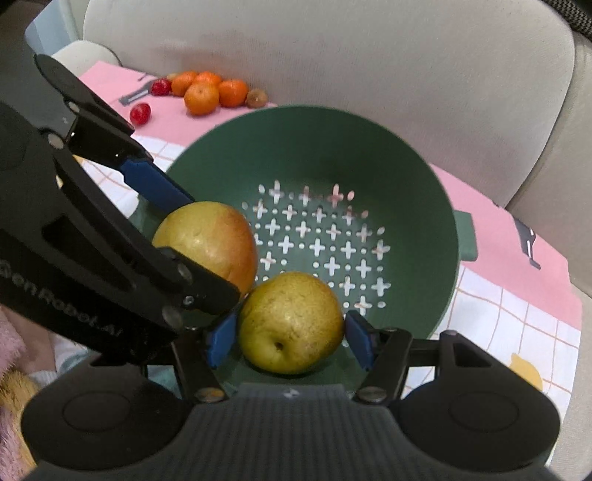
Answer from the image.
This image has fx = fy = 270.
- depth offset the point at (233, 192) relative to the smaller yellow-green pear at (291, 322): 0.112 metres
- depth offset the point at (392, 111) relative to the point at (329, 113): 0.075 metres
- depth offset the point at (163, 160) relative to the point at (330, 345): 0.153 metres
- depth offset the point at (177, 130) relative to the point at (464, 292): 0.100 metres
